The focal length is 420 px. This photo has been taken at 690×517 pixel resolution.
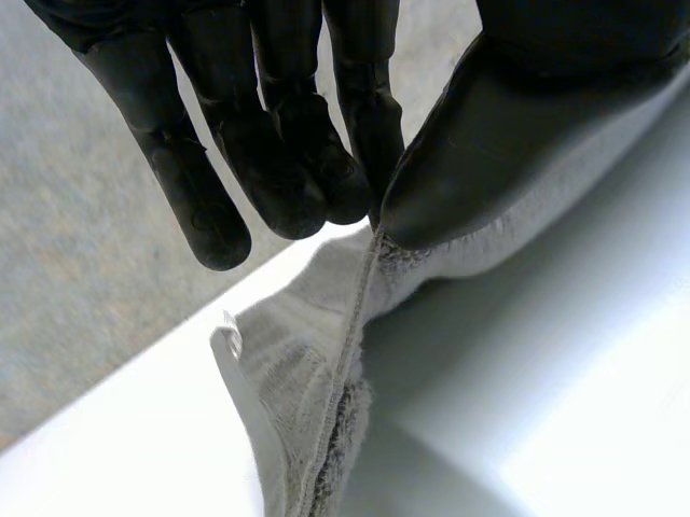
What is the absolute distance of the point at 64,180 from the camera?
51.1cm

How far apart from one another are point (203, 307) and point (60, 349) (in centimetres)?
17.9

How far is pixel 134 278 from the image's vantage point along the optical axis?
0.562 m

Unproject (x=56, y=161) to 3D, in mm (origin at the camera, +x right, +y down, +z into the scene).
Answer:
(-348, -122, 505)

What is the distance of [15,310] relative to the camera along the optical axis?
502mm

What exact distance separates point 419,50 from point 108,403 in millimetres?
728

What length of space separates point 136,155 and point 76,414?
0.333 metres

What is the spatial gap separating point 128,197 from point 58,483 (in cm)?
33.2

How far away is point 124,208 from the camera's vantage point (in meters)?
0.547

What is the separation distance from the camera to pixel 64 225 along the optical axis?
0.516 meters

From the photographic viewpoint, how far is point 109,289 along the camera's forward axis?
54.8cm

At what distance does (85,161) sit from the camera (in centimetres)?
52.0

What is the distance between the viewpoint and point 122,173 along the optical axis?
21.29 inches

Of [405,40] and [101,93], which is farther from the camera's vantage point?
[405,40]

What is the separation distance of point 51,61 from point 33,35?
0.030m

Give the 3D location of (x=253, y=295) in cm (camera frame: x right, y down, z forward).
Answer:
(-12.5, 4.6, 57.7)

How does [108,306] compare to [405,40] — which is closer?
[108,306]

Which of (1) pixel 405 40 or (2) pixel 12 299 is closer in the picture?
(2) pixel 12 299

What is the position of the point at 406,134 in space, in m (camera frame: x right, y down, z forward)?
(0.109, -0.228, 0.753)

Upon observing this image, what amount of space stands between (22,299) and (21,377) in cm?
9.6

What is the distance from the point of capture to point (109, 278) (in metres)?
0.547
